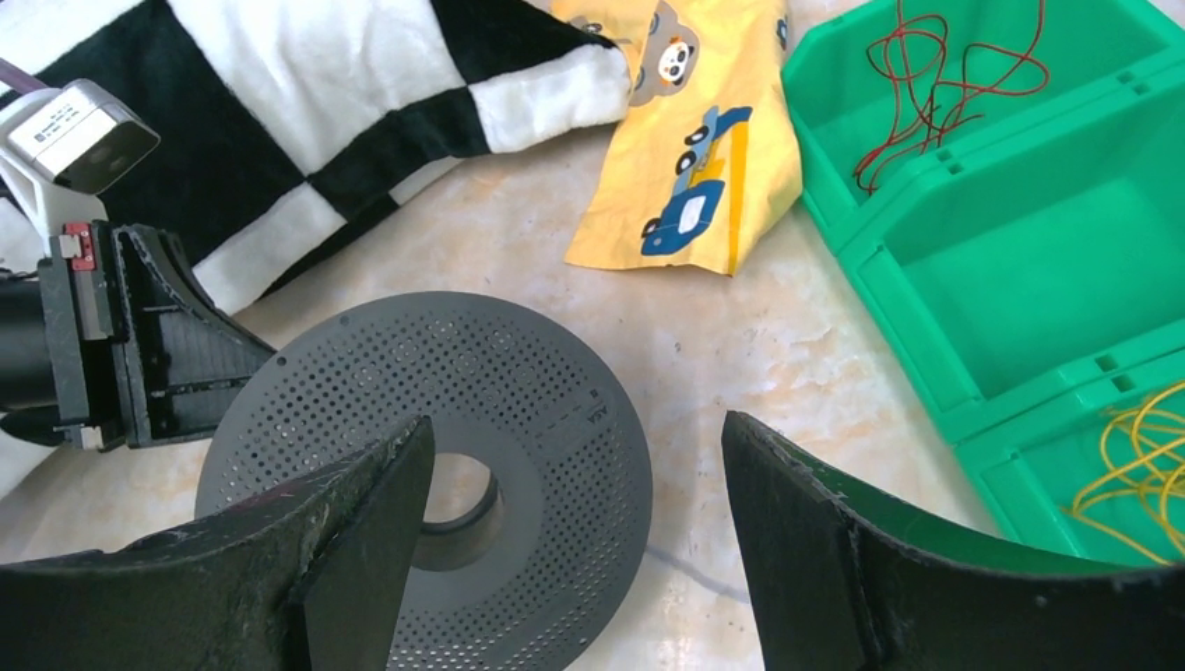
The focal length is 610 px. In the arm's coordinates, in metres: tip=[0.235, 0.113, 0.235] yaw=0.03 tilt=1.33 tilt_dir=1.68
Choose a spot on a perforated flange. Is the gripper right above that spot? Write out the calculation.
Perforated flange: pixel (454, 357)
Spot straight below the gripper: (705, 539)
Gap right in the picture ≈ -0.084 m
Gap up in the picture ≈ 0.063 m
Picture right, in the arm's axes = (cos(yaw), sin(yaw)) = (cos(0.03), sin(0.03)) = (1.000, 0.030)
Picture up, in the arm's axes = (-sin(yaw), cos(yaw)) = (-0.030, 1.000)
Move = gap right × picture right + gap up × picture up = -0.084 × (1.000, 0.030) + 0.063 × (-0.030, 1.000) = (-0.086, 0.060) m
Target = tip + move = (0.235, 0.113) + (-0.086, 0.060) = (0.149, 0.173) m
Length of the move = √((-0.086)² + 0.060²) = 0.105 m
Lined up (within 0.02 m)? 0.105 ≥ 0.02, so no
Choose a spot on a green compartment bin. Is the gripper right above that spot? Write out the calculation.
Green compartment bin: pixel (1013, 271)
Spot straight below the gripper: (705, 539)
Gap right in the picture ≈ 0.190 m
Gap up in the picture ≈ 0.137 m
Picture right, in the arm's axes = (cos(yaw), sin(yaw)) = (cos(0.03), sin(0.03)) = (1.000, 0.030)
Picture up, in the arm's axes = (-sin(yaw), cos(yaw)) = (-0.030, 1.000)
Move = gap right × picture right + gap up × picture up = 0.190 × (1.000, 0.030) + 0.137 × (-0.030, 1.000) = (0.186, 0.143) m
Target = tip + move = (0.235, 0.113) + (0.186, 0.143) = (0.421, 0.256) m
Length of the move = √(0.186² + 0.143²) = 0.235 m
Lined up (within 0.02 m)? 0.235 ≥ 0.02, so no
